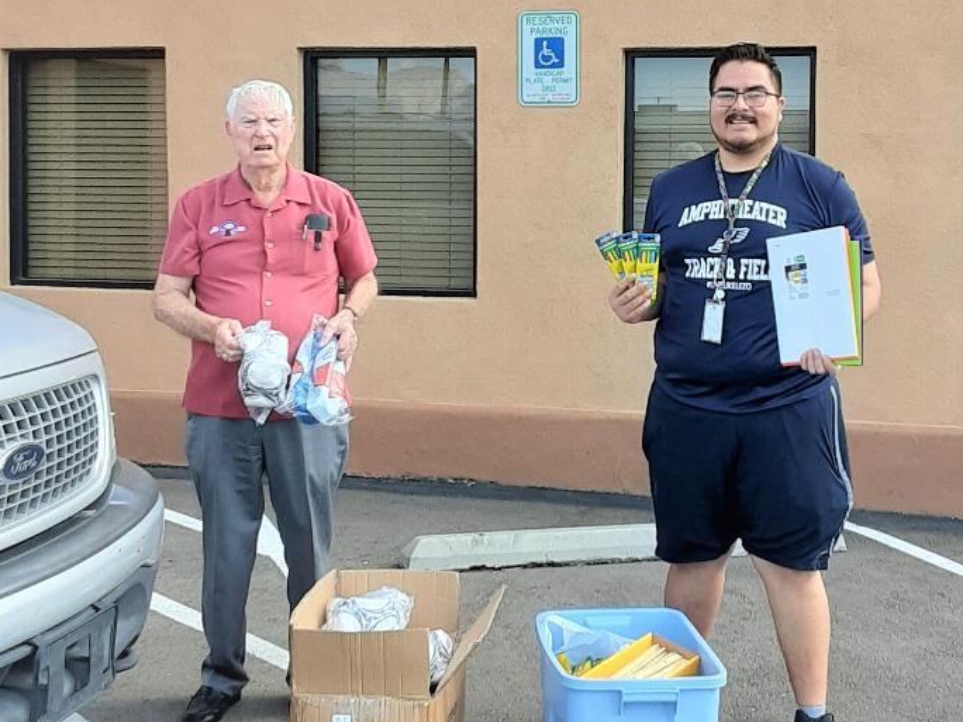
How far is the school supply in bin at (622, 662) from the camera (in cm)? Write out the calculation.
Edges: (555, 662), (698, 656)
Actual span ≈ 38.0 cm
Span in the image = √((698 − 555)² + (662 − 656)²) = 143 px
Focal length ≈ 1210 px
Distance from the camera = focal length × actual span ÷ span in the image = 1210 × 38.0 ÷ 143 = 321.5 cm
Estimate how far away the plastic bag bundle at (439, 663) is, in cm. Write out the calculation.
Edges: (434, 630), (434, 690)
Actual span ≈ 16.1 cm
Span in the image = 690 − 630 = 60 px
Distance from the camera = focal length × actual span ÷ span in the image = 1210 × 16.1 ÷ 60 = 324.7 cm
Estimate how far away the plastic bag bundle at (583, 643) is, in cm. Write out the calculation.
Edges: (538, 639), (630, 639)
Actual span ≈ 25.8 cm
Span in the image = 630 − 538 = 92 px
Distance from the camera = focal length × actual span ÷ span in the image = 1210 × 25.8 ÷ 92 = 339.3 cm
